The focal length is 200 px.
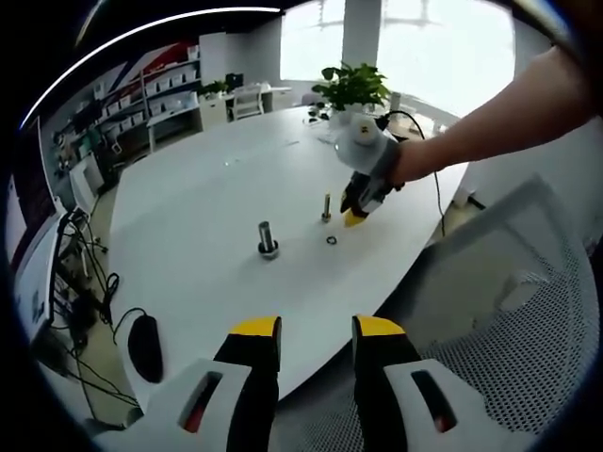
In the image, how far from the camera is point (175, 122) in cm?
347.5

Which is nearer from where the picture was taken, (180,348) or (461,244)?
(180,348)

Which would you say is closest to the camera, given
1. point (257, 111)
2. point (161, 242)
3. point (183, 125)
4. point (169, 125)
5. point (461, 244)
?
point (461, 244)

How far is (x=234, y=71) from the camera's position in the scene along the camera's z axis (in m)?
3.972

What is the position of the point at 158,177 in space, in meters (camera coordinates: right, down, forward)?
(-0.563, -0.181, 0.549)

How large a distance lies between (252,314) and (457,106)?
2709mm

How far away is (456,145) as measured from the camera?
20.5 cm

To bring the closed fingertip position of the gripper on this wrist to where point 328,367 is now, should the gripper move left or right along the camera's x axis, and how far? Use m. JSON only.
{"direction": "right", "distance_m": 0.023}

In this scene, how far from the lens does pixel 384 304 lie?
0.938 feet

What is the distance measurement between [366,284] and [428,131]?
1.283 meters

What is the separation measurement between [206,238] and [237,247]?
0.076 meters

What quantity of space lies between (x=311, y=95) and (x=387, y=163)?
3159mm

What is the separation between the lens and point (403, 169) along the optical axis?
253 mm

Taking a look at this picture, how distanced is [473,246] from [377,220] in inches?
8.26

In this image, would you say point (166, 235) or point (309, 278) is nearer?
point (309, 278)

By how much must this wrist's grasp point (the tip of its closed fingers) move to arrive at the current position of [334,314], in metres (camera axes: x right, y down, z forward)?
(0.033, 0.074, 0.140)

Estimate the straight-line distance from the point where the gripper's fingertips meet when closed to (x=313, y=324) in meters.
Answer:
0.154

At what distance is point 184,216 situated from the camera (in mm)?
403

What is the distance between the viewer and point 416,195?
0.488 m

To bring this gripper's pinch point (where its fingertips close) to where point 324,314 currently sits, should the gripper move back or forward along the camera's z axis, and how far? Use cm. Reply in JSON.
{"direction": "forward", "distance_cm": 14.0}

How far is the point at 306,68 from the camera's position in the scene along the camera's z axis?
303.6cm

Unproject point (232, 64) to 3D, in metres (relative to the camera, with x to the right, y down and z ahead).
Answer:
(-2.253, -4.543, 3.818)

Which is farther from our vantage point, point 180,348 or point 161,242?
point 161,242

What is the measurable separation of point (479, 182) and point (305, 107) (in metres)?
1.973

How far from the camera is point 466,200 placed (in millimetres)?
1747

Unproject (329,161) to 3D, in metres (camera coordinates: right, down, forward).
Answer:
(0.052, -0.205, 0.599)

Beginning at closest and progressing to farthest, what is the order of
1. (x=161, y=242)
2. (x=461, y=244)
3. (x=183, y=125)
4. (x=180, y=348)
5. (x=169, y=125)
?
(x=180, y=348), (x=461, y=244), (x=161, y=242), (x=169, y=125), (x=183, y=125)
